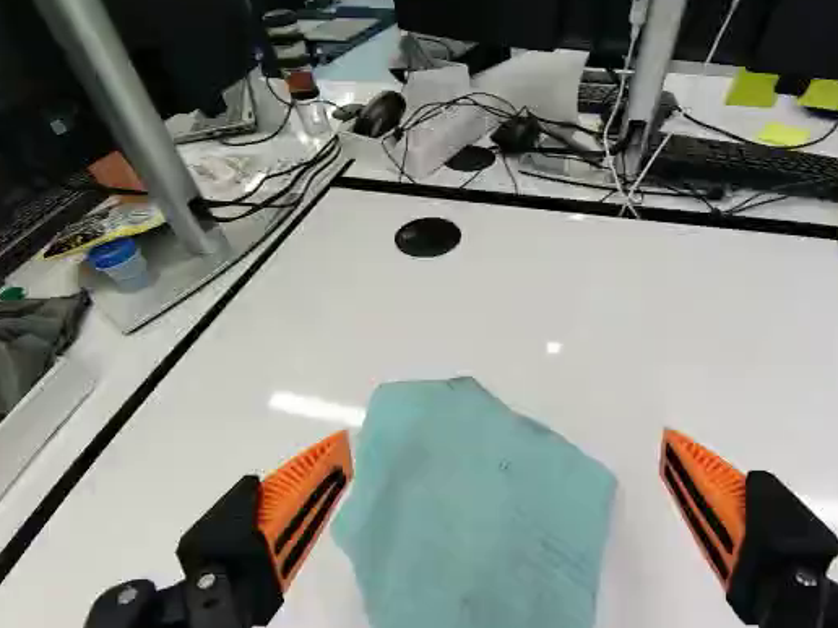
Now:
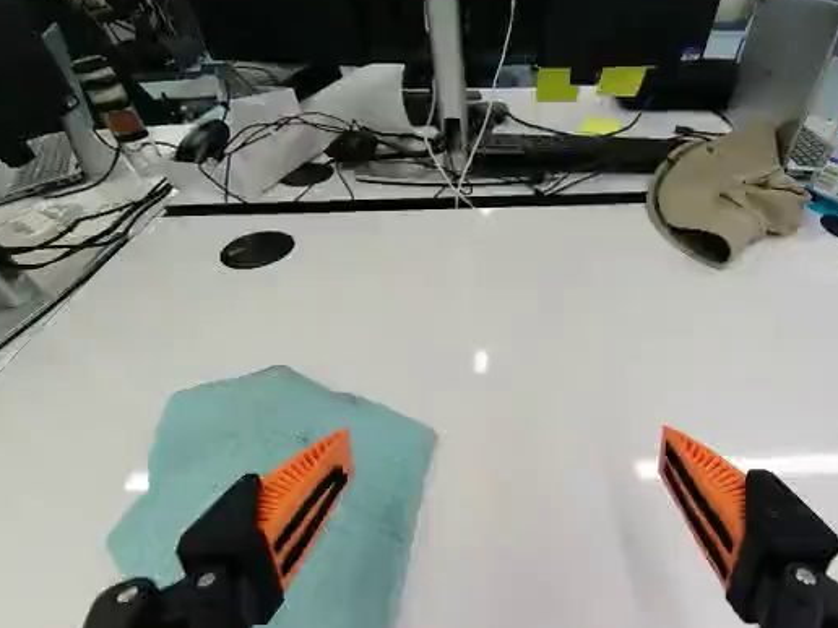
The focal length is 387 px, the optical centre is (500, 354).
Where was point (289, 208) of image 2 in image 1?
[459, 195]
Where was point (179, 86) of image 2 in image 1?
[315, 27]
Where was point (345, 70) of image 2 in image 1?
[517, 51]
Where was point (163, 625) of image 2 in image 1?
on the gripper
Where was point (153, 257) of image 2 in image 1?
[336, 231]
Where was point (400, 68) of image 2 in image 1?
[585, 56]
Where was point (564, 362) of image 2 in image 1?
[749, 426]
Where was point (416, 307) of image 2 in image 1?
[588, 330]
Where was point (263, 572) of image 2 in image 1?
on the gripper
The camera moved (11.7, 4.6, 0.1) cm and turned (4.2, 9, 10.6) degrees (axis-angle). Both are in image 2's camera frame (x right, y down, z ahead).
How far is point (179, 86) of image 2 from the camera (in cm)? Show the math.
In image 1: (315, 27)
Lens distortion: too large to triangulate
Estimated depth ≈ 348.1 cm
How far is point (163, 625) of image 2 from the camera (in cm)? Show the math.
In image 1: it moves with the camera, so can't triangulate
Estimated depth ≈ 10.1 cm
